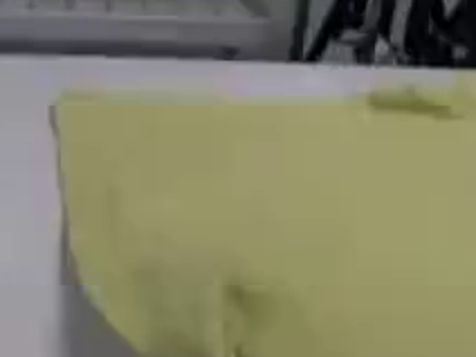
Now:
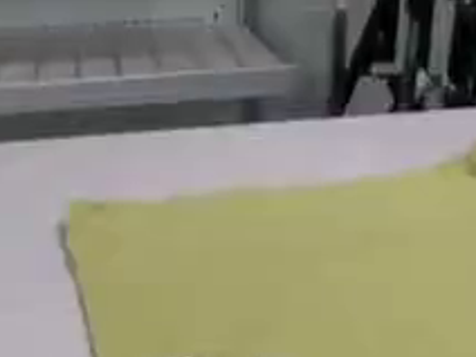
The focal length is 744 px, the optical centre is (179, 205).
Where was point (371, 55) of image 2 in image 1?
[341, 22]
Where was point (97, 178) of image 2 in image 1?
[78, 88]
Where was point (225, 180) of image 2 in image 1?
[180, 99]
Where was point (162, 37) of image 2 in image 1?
out of view
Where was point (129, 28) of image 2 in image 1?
out of view
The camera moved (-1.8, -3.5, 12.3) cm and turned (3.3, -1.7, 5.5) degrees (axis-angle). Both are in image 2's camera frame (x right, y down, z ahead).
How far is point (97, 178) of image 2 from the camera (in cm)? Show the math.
Match in image 1: (78, 88)
Lens distortion: small
Without the rotation = (78, 88) rotated by (-3.3, 1.7, -5.5) degrees = (92, 141)
Parallax in y = 141 - 178 = -37 px
Pixels from centre = 141 - 205 = -64 px
Depth = (focal length · move down - pixels from centre · move ahead) / parallax = (744 · (-3.5) - (-64) · 12.3) / (-37) = (-2604 - (-787.2)) / (-37) = -1816.8 / (-37) = 49.1 cm
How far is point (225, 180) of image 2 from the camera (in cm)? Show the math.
Match in image 1: (180, 99)
Lens distortion: small
Without the rotation = (180, 99) rotated by (-3.3, 1.7, -5.5) degrees = (194, 142)
Parallax in y = 142 - 180 = -38 px
Pixels from centre = 142 - 205 = -63 px
Depth = (focal length · move down - pixels from centre · move ahead) / parallax = (744 · (-3.5) - (-63) · 12.3) / (-38) = (-2604 - (-774.9)) / (-38) = -1829.1 / (-38) = 48.1 cm
